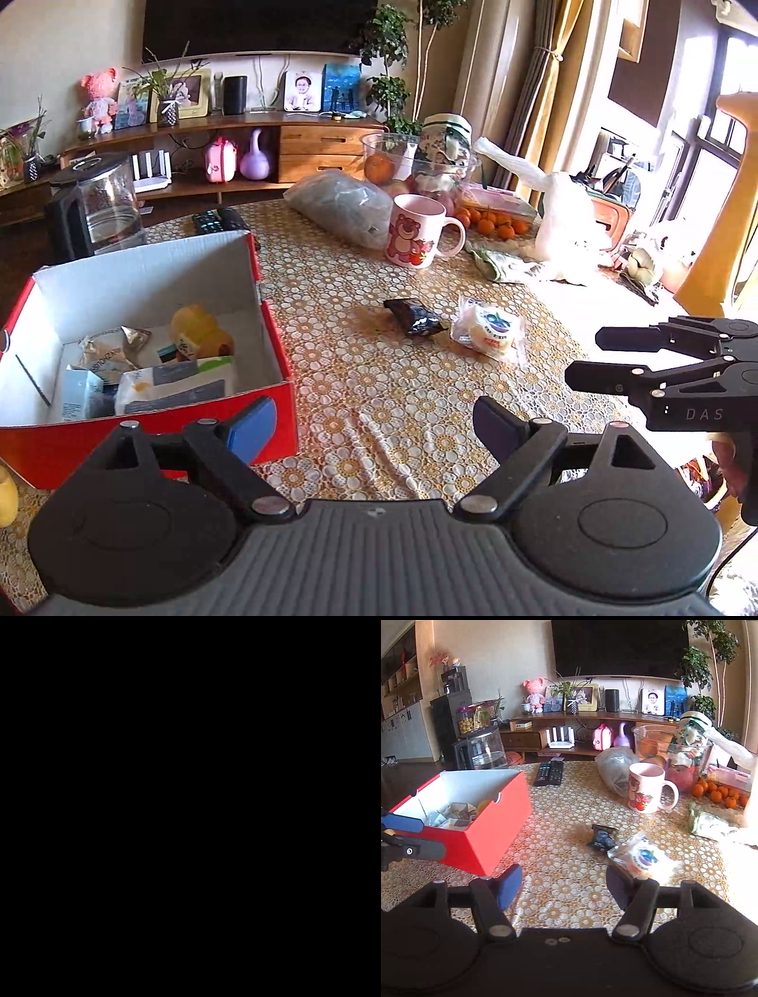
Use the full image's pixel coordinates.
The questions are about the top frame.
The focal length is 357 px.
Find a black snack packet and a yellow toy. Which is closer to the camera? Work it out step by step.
Black snack packet: at (415, 320), depth ≈ 41.1 cm
Yellow toy: at (199, 330), depth ≈ 30.9 cm
Comparison: 30.9 < 41.1
Closer to the camera: yellow toy
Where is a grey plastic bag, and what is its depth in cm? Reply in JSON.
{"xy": [341, 211], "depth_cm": 55.4}
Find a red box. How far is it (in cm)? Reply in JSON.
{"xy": [155, 417], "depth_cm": 18.4}
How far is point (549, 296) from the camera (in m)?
0.554
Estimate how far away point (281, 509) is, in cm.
5.7
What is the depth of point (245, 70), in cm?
143.8
